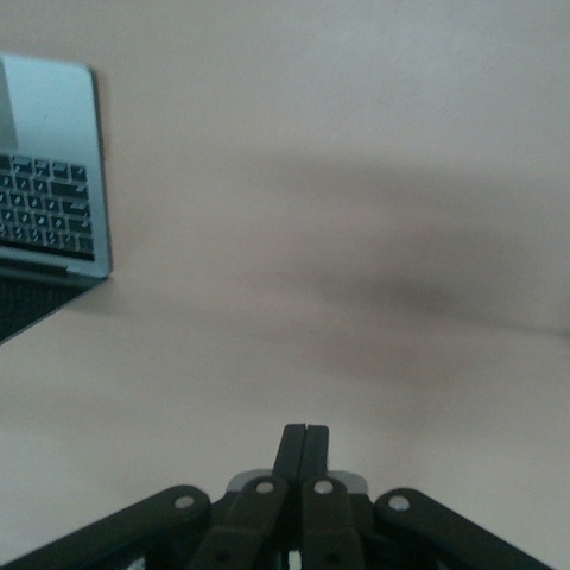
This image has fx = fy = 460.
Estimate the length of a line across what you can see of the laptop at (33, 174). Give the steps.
True size ≈ 24.1 cm
Edge pixels: (33, 58), (33, 322)
Apparent size = 322 - 58 = 264 px
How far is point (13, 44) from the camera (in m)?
0.420
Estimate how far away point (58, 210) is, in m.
0.476
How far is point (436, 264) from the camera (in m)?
0.463
